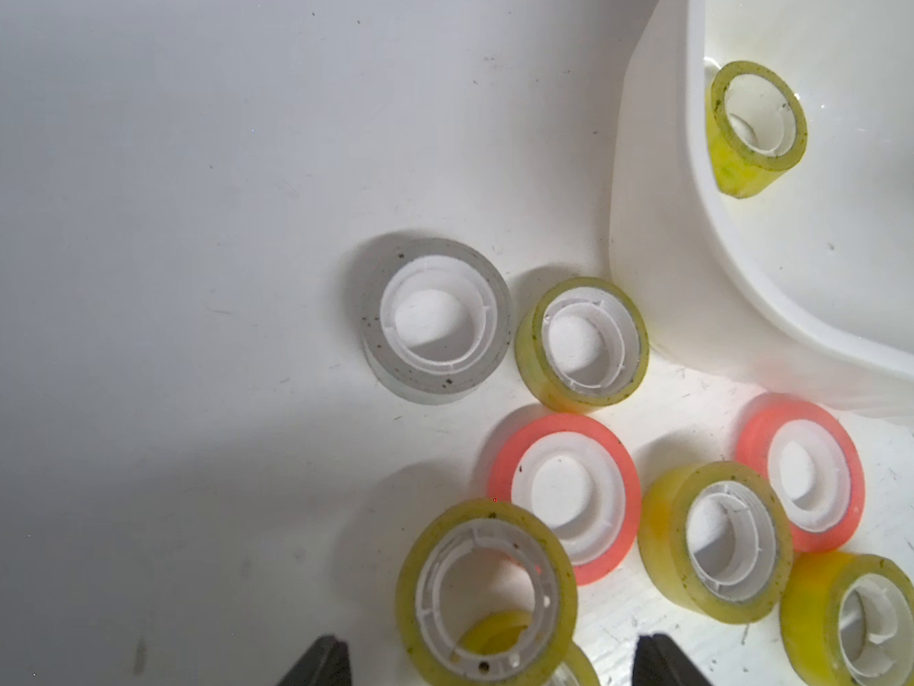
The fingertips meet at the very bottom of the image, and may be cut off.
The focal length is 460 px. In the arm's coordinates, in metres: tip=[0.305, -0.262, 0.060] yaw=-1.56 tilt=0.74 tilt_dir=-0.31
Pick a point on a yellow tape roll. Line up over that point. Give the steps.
Yellow tape roll: at (853, 625)
Going straight down, the gripper lands at: (452, 606)
Offset right in the image ≈ 0.159 m
Offset up in the image ≈ -0.016 m
Image right, in the arm's axes = (cos(yaw), sin(yaw)) = (cos(-1.56), sin(-1.56)) = (0.011, -1.000)
Image up, in the arm's axes = (-sin(yaw), cos(yaw)) = (1.000, 0.011)
Move = offset right × image right + offset up × image up = 0.159 × (0.011, -1.000) + (-0.016) × (1.000, 0.011) = (-0.014, -0.159) m
Goal = tip + move = (0.305, -0.262) + (-0.014, -0.159) = (0.291, -0.421) m
Distance to move = √((-0.014)² + (-0.159)²) = 0.160 m
Lined up before the move (within 0.02 m)? 0.160 ≥ 0.02, so no
